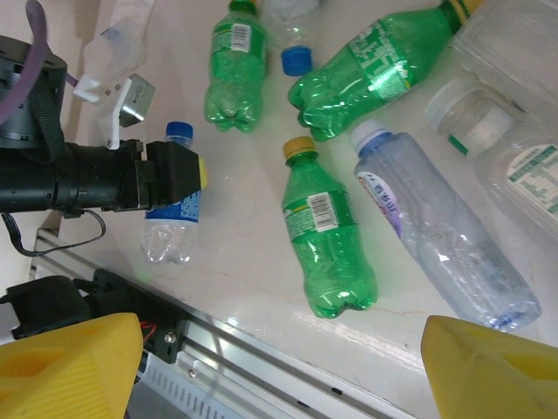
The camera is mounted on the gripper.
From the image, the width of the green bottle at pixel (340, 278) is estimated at 2.2 inches.
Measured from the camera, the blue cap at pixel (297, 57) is 13.0 inches away.
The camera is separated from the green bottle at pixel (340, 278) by 10.7 inches.
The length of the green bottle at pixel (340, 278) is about 6.1 inches.
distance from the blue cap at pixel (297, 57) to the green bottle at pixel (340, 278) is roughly 8.4 inches
